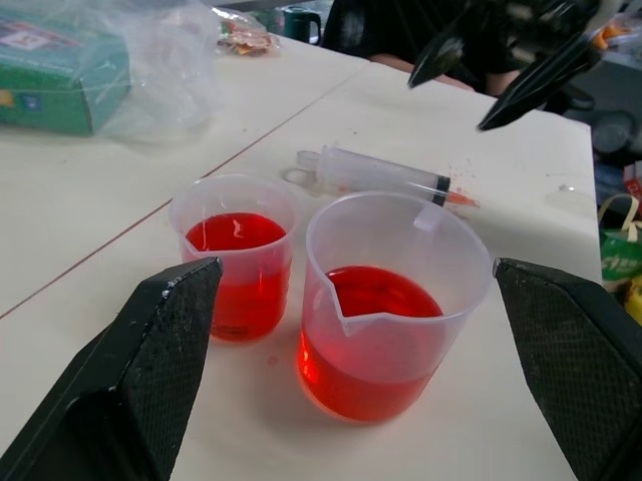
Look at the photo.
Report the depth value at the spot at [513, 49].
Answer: 25.7 cm
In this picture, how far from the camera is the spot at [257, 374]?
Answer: 24.5 cm
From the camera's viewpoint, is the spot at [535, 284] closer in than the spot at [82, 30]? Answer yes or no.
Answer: yes
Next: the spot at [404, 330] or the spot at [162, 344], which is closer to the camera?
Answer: the spot at [162, 344]
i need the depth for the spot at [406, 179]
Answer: 38.7 cm
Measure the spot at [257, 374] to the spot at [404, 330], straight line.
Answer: 11.5 cm
